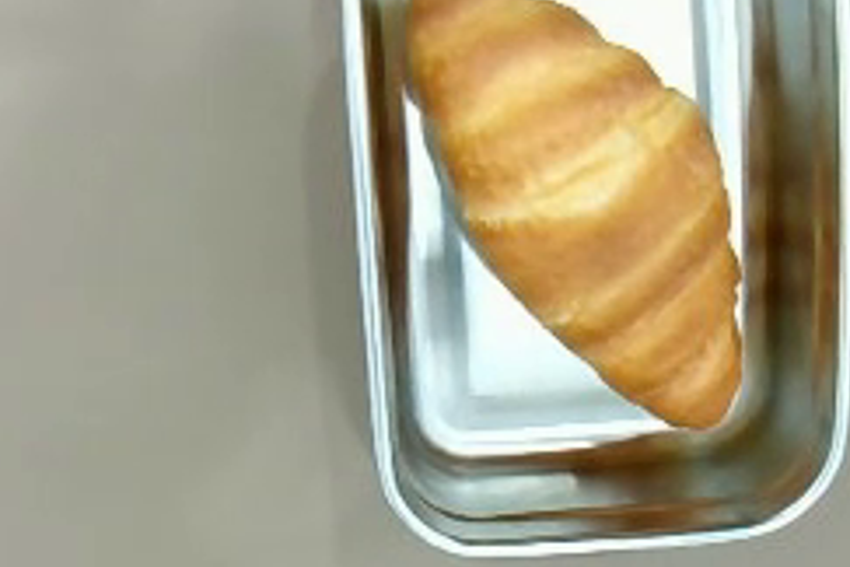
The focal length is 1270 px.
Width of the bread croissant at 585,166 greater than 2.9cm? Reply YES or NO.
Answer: YES.
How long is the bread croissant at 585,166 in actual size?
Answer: 12.0cm.
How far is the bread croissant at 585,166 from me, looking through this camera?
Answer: 30.8cm.
